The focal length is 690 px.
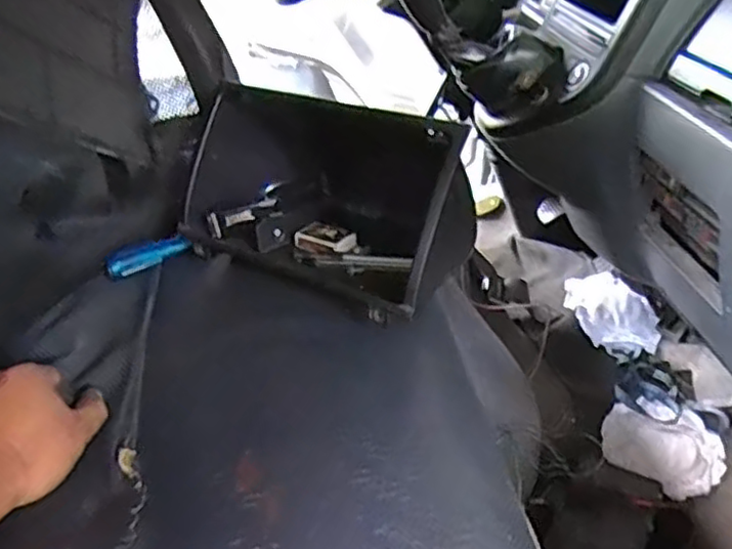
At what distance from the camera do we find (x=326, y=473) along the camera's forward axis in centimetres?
50.1

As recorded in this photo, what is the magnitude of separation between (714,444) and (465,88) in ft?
2.024

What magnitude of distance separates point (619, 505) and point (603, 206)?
0.397 metres

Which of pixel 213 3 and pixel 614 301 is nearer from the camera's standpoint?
pixel 614 301

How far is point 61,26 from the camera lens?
858 millimetres

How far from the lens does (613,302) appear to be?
1.151m

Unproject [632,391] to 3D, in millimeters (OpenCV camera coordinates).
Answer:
(411, 181, 1068)

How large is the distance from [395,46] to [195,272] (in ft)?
4.306

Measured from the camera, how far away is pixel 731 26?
68.7cm

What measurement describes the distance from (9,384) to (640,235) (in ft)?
2.425

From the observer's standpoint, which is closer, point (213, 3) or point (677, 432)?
point (677, 432)

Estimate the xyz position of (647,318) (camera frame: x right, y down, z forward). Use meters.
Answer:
(0.466, 0.072, 1.145)

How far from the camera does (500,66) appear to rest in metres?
0.881

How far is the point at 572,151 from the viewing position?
3.143 ft

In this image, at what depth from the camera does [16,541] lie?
0.475 meters

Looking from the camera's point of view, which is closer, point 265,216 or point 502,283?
point 265,216

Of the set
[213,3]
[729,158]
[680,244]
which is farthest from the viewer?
[213,3]

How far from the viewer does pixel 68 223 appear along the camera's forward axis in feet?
2.360

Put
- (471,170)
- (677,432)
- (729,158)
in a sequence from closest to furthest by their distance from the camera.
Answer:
(729,158) → (677,432) → (471,170)

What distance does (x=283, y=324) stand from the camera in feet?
2.135

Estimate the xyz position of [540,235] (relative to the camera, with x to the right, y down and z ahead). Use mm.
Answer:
(340, -77, 1351)

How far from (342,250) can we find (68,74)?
1.393 ft

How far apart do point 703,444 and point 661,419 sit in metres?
0.064
